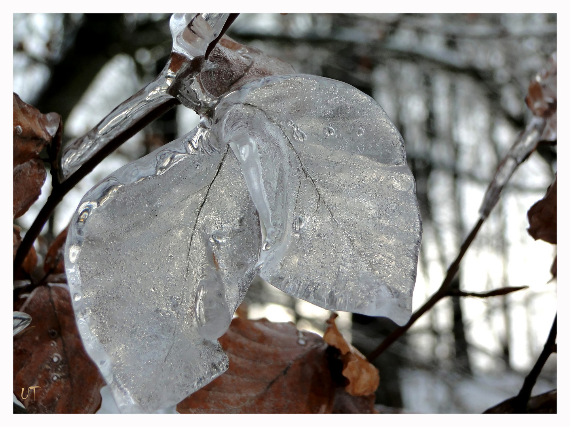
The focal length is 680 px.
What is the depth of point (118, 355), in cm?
14.9
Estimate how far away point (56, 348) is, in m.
0.202
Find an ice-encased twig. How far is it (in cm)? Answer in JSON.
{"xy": [150, 94], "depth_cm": 16.1}
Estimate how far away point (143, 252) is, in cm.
15.3
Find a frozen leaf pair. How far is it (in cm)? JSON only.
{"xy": [242, 225], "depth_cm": 15.7}
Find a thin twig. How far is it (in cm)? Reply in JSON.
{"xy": [91, 164], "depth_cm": 17.4}
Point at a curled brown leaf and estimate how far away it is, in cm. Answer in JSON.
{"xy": [276, 375], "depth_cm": 21.8}
